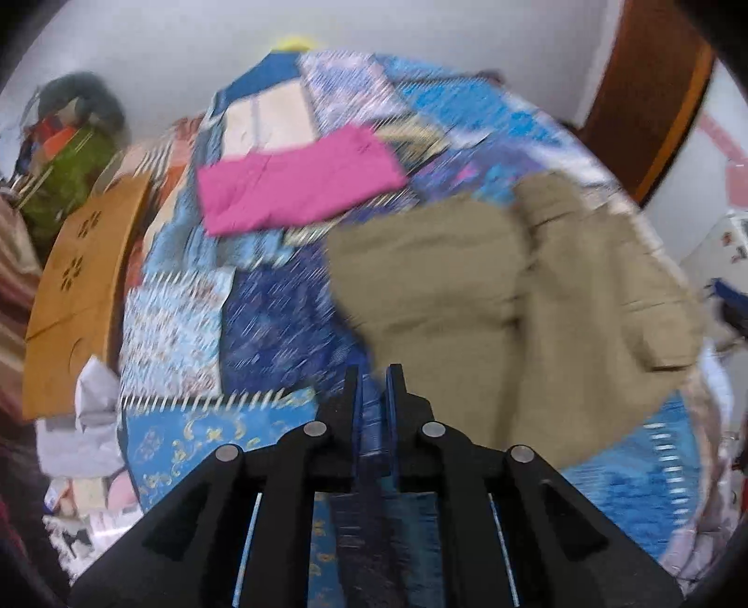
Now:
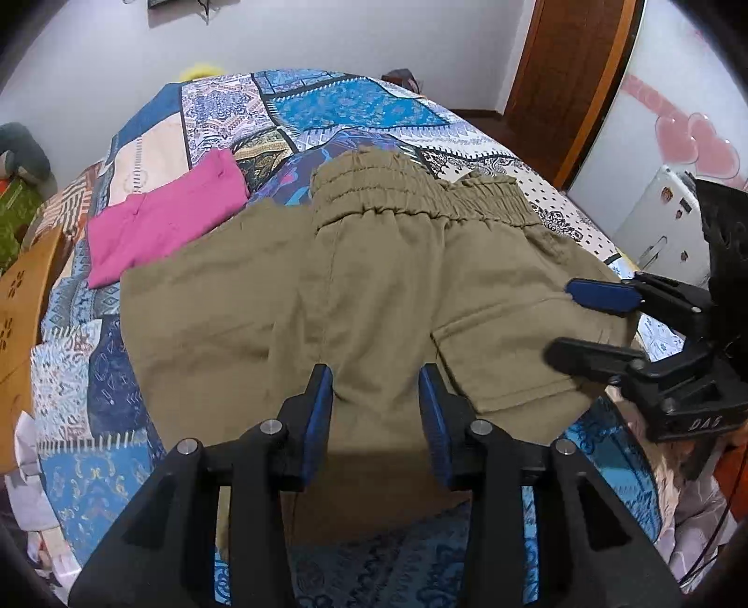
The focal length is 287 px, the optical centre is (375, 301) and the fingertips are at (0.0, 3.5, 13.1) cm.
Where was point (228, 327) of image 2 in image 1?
[476, 297]
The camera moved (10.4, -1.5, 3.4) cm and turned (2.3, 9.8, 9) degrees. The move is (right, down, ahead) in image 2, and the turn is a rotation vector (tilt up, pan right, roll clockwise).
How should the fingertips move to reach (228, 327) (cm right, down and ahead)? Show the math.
Same point in image 1: (476, 297)
Lens distortion: too large to triangulate
Estimated depth ~ 12.9 cm
Right of the camera ~ -7.3 cm
Down from the camera ~ 1.3 cm
Offset = (right, down, depth) - fingertips = (-7.3, 1.3, 12.9) - (0.0, 3.5, 13.1) = (-7.3, -2.2, -0.2) cm
Between the fingers? no
